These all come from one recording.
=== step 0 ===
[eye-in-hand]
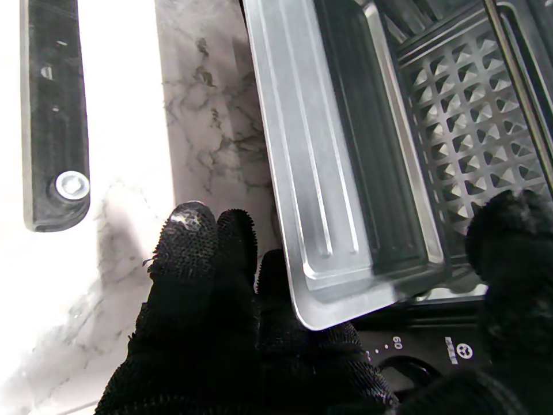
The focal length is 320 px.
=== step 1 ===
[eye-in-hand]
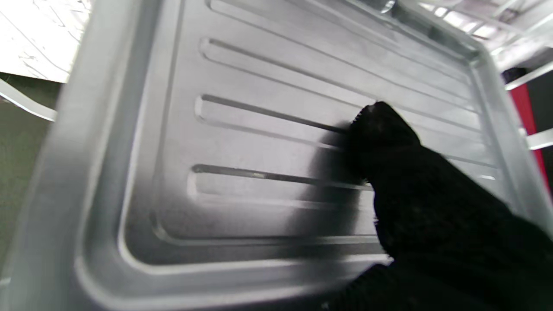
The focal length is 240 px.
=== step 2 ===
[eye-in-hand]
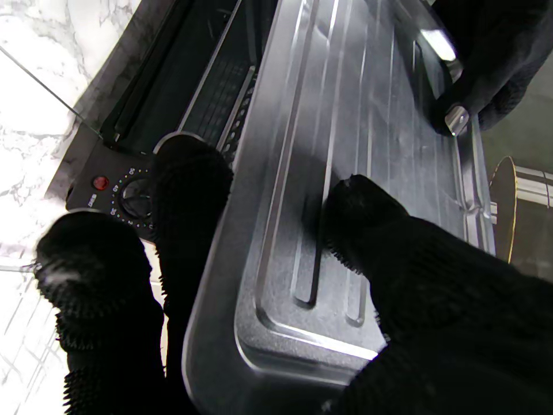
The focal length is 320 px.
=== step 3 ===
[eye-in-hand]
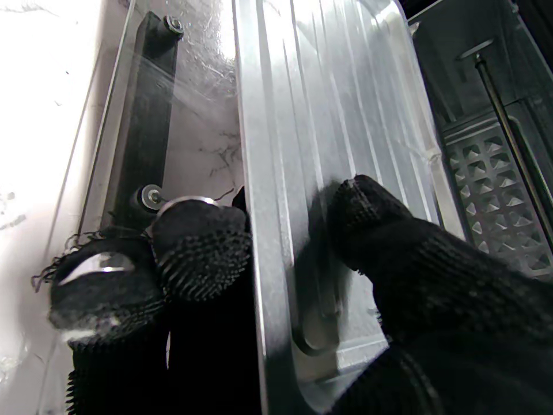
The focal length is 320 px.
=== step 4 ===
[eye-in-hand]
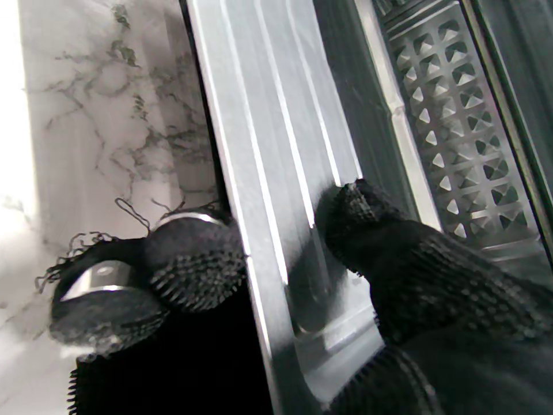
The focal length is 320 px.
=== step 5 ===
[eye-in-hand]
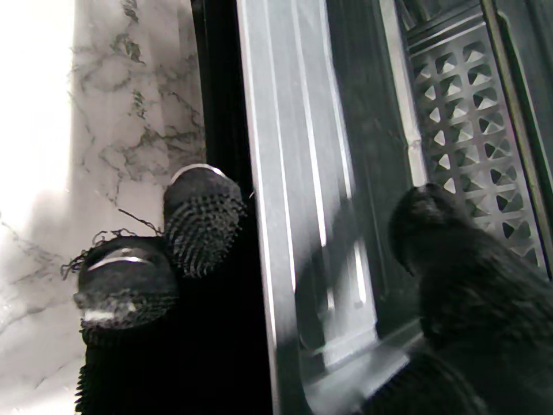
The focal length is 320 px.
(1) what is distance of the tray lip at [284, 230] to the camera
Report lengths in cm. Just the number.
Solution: 9.3
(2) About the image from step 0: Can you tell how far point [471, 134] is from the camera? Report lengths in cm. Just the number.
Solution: 29.1
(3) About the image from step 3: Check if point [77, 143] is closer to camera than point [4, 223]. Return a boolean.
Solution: False
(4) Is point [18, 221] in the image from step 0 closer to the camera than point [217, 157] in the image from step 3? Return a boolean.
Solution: True
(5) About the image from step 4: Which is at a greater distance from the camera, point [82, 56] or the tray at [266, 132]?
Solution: point [82, 56]
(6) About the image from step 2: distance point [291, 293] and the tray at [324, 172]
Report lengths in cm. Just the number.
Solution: 4.9
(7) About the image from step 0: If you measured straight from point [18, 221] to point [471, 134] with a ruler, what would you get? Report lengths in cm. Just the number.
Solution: 33.7
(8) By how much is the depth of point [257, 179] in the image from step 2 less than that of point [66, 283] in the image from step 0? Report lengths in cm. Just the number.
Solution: 3.5
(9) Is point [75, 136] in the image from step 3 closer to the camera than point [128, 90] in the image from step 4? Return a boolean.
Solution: True
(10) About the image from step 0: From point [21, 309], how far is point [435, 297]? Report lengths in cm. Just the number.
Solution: 17.9
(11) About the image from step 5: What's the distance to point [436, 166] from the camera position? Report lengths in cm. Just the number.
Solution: 26.4
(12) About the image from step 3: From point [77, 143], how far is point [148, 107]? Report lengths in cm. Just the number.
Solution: 3.5
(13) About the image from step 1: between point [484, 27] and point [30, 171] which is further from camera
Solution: point [30, 171]
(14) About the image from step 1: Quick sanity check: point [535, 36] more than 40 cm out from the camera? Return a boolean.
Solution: False
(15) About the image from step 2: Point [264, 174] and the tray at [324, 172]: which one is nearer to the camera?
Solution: point [264, 174]
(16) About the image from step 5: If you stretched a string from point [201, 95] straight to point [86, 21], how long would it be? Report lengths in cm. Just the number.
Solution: 6.6
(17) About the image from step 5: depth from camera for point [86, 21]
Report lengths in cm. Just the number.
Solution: 14.8
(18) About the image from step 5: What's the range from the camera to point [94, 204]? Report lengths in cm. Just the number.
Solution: 13.5
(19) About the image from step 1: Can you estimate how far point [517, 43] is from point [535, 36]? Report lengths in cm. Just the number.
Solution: 1.1
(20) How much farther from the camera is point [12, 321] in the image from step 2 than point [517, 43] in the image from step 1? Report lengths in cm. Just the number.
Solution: 9.0
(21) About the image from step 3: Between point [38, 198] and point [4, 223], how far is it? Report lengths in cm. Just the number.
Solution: 1.5
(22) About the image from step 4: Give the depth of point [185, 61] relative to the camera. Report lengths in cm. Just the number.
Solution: 20.4
